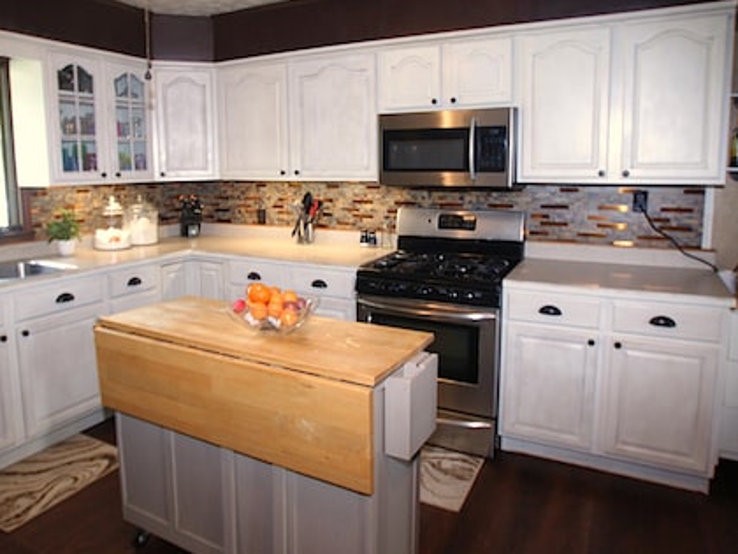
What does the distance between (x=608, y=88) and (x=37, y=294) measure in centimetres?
314

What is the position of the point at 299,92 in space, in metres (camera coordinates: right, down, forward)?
(-0.48, -1.26, 3.76)

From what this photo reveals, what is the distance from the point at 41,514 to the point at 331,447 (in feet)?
5.37

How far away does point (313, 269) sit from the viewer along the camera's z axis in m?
3.45

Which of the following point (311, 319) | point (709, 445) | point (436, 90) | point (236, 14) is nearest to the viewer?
point (311, 319)

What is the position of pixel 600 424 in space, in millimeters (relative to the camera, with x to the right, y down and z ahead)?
(1113, 708, 2833)

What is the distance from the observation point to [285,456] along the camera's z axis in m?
1.77

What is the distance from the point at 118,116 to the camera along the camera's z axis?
12.3 feet

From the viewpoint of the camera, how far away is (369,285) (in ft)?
10.5

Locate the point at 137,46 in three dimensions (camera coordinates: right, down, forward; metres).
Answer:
(-1.62, -1.61, 3.81)

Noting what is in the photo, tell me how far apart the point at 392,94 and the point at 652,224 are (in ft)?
5.48

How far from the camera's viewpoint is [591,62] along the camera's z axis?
2.96 metres

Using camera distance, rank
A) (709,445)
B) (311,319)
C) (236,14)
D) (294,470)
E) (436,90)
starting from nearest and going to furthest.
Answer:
(294,470) → (311,319) → (709,445) → (436,90) → (236,14)

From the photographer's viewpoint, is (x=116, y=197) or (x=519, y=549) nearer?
(x=519, y=549)

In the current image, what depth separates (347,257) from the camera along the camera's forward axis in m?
3.56

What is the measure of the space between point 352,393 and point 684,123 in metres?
2.29

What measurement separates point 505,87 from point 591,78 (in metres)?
0.44

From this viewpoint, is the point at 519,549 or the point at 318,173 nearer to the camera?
the point at 519,549

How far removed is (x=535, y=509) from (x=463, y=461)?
1.55 ft

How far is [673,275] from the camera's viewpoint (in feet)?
9.83

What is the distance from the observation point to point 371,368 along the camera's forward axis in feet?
5.48

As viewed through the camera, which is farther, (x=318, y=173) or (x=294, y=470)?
(x=318, y=173)

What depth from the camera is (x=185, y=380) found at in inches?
76.1
